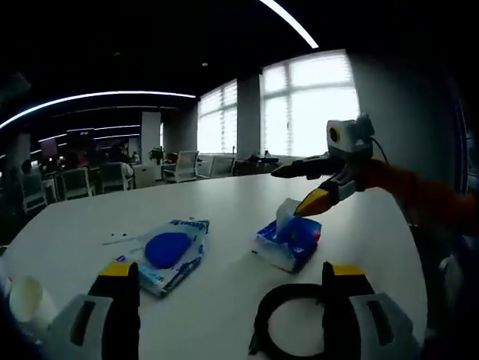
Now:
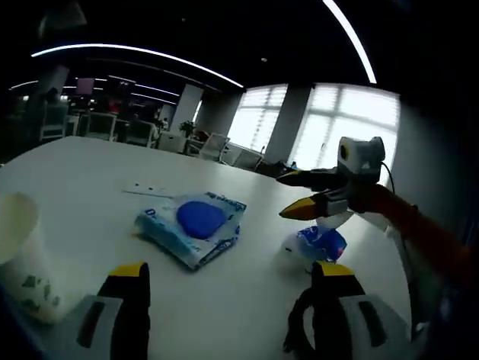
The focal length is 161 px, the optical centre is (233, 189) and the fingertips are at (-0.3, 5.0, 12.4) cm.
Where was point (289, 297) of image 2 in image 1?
[256, 298]
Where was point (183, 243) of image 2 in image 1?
[148, 277]
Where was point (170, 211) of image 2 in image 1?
[138, 251]
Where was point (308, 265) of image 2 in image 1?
[276, 262]
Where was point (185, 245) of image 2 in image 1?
[149, 278]
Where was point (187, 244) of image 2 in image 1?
[152, 277]
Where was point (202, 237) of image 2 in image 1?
[168, 266]
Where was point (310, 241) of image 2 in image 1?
[270, 239]
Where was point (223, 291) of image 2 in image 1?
[189, 308]
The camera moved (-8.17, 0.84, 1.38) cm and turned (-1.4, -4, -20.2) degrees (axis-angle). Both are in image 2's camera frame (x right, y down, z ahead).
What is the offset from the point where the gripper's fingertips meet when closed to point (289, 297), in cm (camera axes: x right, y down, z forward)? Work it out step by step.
Same point in image 1: (256, 298)
Lens distortion: too large to triangulate
Estimated depth ~ 16.4 cm
Right of the camera ~ 7.2 cm
Down from the camera ~ 13.8 cm
Offset = (right, down, depth) - fingertips = (7.2, 13.8, 16.4) - (-0.3, 5.0, 12.4) = (7.5, 8.8, 4.0) cm
Between the fingers? no
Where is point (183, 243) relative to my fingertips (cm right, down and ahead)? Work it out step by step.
Same point in image 1: (148, 277)
Lens distortion: too large to triangulate
Estimated depth ~ 17.9 cm
Right of the camera ~ -6.0 cm
Down from the camera ~ 6.5 cm
Offset = (right, down, depth) - fingertips = (-6.0, 6.5, 17.9) - (-0.3, 5.0, 12.4) = (-5.7, 1.5, 5.5) cm
Between the fingers? no
